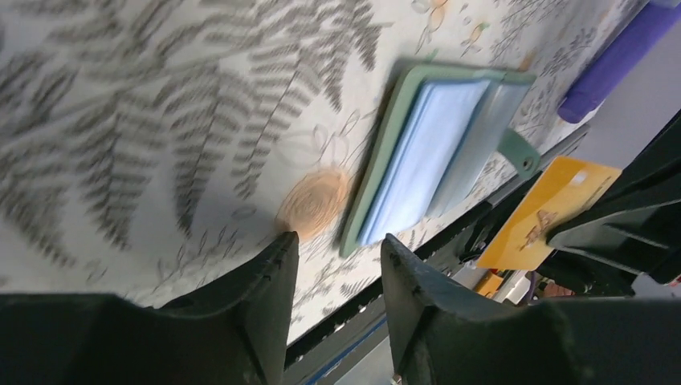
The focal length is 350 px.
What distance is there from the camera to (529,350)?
0.115ft

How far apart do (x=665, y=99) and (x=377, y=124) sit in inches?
26.06

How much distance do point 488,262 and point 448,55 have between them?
0.135 meters

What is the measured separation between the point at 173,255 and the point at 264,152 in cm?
4.4

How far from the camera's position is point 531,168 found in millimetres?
249

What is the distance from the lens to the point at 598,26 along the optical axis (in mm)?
303

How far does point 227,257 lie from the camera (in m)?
0.130

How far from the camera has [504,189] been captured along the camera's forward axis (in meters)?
0.420

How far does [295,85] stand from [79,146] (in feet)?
0.192

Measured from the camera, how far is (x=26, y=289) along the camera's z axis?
0.084 meters

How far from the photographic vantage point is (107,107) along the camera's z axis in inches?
2.91

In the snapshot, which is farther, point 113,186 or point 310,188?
point 310,188

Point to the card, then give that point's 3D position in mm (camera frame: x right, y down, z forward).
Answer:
(546, 212), at (122, 10, 205)

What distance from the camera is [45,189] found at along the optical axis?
0.244 feet

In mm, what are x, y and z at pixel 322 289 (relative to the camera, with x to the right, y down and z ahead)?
(-12, 56, 207)

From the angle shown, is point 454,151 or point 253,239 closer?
point 253,239

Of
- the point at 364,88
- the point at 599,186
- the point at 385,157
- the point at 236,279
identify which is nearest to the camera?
the point at 236,279

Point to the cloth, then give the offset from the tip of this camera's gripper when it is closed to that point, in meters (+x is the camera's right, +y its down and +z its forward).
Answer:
(426, 156), offset (0.047, -0.040, 0.034)

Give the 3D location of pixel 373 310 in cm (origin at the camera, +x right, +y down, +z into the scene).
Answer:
(2.8, 10.2, 30.9)
